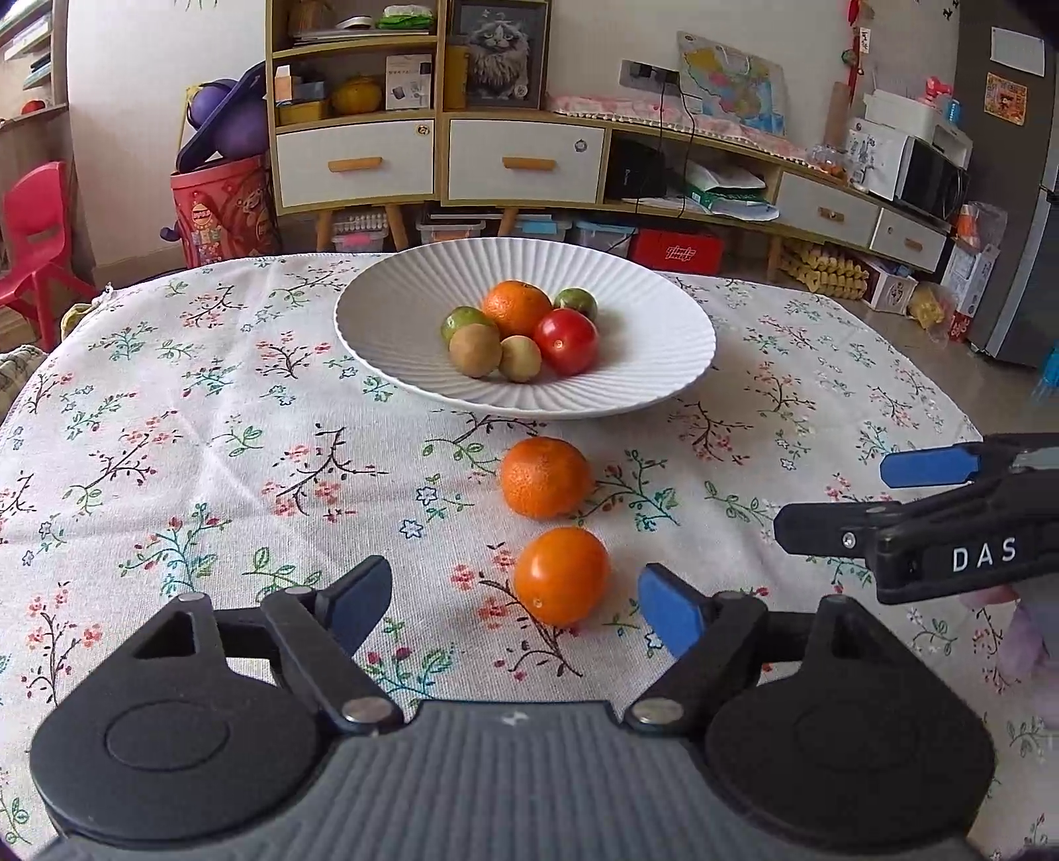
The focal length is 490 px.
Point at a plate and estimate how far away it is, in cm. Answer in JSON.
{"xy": [656, 336], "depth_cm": 27.7}
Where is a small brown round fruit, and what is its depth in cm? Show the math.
Pixel: (476, 345)
Edge pixels: (449, 350), (501, 350)
Size in the image = 501 - 449 = 52 px
Physical size ≈ 2.6 cm
Depth = focal length × physical size / size in the image = 490 × 2.6 / 52 = 24.5 cm
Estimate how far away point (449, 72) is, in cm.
92.2
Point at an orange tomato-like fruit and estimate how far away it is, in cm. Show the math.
Pixel: (560, 578)
Edge pixels: (527, 610), (598, 539)
Size in the image = √((598 - 527)² + (610 - 539)²) = 100 px
Physical size ≈ 3.5 cm
Depth = focal length × physical size / size in the image = 490 × 3.5 / 100 = 17.1 cm
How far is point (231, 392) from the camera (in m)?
0.25
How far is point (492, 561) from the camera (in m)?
0.19
